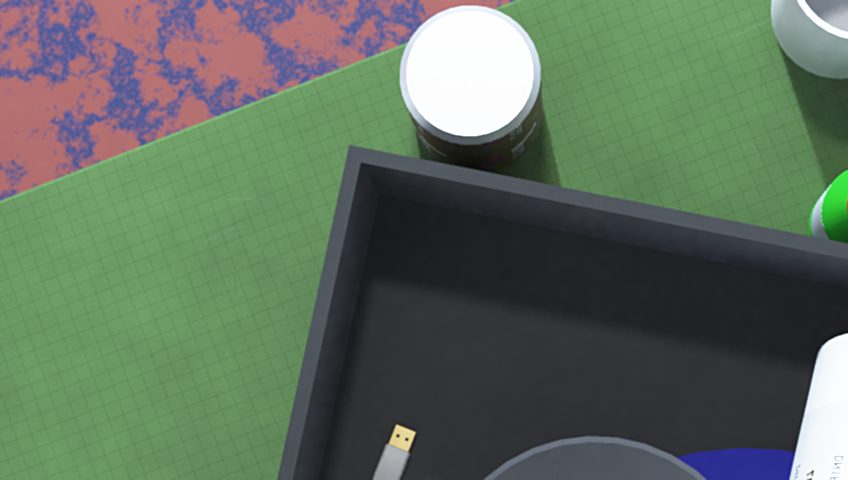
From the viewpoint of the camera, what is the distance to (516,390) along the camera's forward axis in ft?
4.072

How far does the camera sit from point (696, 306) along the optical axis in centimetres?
124.0

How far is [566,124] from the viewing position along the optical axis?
4.139 feet

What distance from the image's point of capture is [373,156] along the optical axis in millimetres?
1143

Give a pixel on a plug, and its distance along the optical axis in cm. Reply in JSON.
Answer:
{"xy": [395, 455], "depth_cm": 123.3}

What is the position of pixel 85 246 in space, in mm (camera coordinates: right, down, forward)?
(-194, 4, 1271)

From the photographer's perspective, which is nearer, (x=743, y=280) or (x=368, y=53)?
(x=743, y=280)

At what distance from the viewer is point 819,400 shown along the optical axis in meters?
1.125

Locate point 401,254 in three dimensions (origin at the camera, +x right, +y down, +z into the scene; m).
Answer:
(-0.013, 0.008, 1.254)

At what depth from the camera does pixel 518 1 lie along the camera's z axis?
1.272 metres

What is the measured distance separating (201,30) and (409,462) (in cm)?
102.2

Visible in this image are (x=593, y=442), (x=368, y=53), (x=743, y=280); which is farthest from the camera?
(x=368, y=53)

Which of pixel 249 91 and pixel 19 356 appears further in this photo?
pixel 249 91

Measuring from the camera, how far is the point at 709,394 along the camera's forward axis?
1.234 metres

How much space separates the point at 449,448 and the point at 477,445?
1.6 cm

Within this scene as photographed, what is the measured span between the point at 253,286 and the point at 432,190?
13.3cm

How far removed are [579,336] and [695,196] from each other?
103 mm

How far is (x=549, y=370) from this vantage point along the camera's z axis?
124.1 cm
